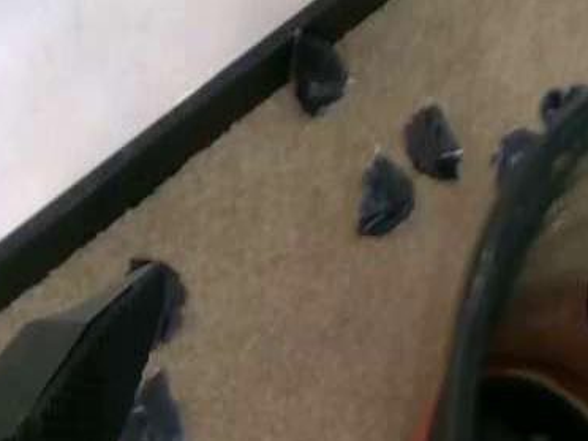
1. Depth to the spot at (505, 0), please. Tell me briefly.
The distance between the lens and the spot at (505, 0) is 520 millimeters.
2. Depth to the spot at (71, 108), please. Tell me briefly.
The distance between the lens and the spot at (71, 108) is 359 millimeters.
3. Depth to the spot at (24, 274), please. Tell me briefly.
The distance between the lens and the spot at (24, 274) is 410 millimeters.
4. Depth to the spot at (346, 78), please. Tell me briefly.
The distance between the lens and the spot at (346, 78) is 487 millimeters.
5. Depth to the spot at (269, 160), please. Tell me briefly.
The distance between the lens and the spot at (269, 160) is 462 millimeters.
6. Depth to the spot at (332, 92), please. Tell me briefly.
The distance between the lens and the spot at (332, 92) is 476 millimeters.
7. Work out how far the spot at (215, 346) is from the spot at (346, 78). Tell me briefly.
From the spot at (215, 346) to the spot at (346, 78) it is 221 millimeters.
8. Could you check if the spot at (215, 346) is closer to the camera than 190 millimeters? Reply YES or NO.
NO
